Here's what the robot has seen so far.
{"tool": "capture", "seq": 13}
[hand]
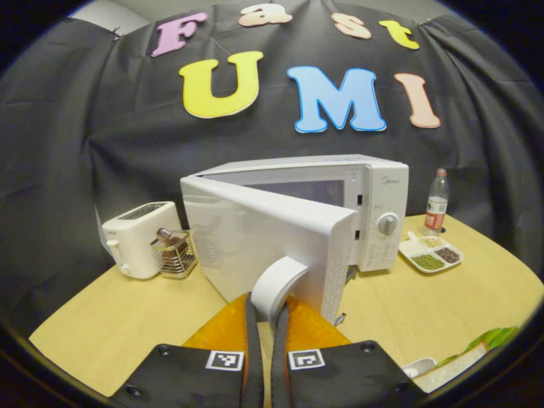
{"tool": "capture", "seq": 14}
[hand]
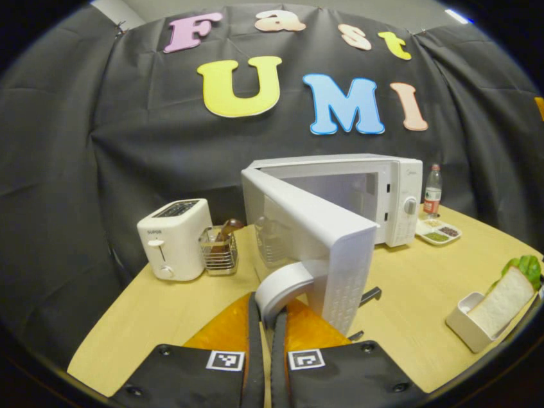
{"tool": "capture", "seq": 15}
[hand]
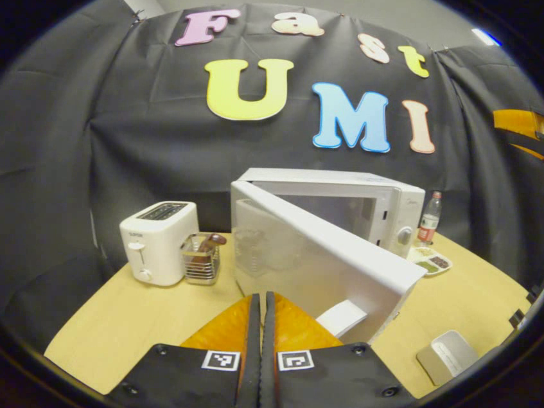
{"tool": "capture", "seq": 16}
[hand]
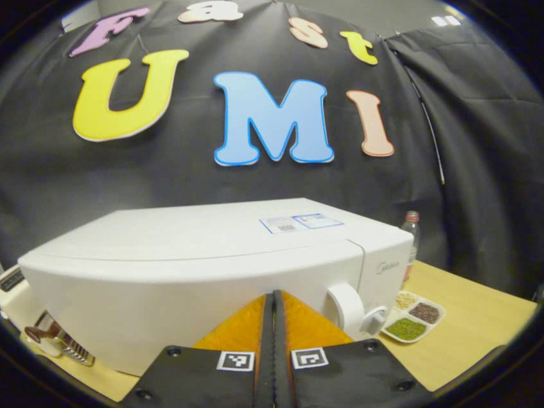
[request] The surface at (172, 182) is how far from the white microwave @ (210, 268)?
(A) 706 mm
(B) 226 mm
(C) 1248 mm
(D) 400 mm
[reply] (D)
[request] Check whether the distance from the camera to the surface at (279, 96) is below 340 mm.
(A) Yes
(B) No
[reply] (B)
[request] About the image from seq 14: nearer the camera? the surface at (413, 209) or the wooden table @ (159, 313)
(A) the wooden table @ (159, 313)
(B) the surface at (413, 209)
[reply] (A)
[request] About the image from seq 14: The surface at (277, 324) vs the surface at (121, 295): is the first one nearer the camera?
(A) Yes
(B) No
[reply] (A)
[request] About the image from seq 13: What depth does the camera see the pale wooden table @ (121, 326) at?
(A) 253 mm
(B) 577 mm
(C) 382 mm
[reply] (A)
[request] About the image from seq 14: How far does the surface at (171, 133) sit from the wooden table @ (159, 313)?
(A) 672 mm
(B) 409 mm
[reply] (A)
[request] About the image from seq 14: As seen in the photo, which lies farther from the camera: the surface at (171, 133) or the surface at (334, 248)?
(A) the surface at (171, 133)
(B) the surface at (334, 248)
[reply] (A)
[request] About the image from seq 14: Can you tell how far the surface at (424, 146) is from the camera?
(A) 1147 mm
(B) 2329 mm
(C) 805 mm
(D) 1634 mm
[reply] (C)
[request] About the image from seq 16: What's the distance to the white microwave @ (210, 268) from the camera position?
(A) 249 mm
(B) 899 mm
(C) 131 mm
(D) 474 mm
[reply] (C)
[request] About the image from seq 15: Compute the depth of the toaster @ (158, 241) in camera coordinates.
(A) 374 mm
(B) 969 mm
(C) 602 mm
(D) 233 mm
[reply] (A)
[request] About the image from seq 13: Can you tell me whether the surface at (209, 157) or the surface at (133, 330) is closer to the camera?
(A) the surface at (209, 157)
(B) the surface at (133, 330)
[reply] (B)
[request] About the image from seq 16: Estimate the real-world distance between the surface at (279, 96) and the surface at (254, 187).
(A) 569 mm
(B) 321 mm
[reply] (B)
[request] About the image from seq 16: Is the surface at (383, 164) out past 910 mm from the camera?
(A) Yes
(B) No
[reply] (B)
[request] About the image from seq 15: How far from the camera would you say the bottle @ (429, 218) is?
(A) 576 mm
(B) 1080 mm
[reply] (A)
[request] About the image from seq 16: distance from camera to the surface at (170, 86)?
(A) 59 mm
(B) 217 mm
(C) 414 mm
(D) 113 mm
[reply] (C)
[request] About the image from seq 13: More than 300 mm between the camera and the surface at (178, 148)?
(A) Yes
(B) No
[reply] (A)
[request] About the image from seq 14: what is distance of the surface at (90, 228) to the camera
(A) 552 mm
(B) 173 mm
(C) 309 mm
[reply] (A)
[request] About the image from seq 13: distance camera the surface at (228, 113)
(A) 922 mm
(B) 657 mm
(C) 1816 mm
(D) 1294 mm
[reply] (B)
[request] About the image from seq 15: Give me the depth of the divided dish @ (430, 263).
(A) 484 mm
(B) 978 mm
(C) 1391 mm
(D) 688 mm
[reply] (A)
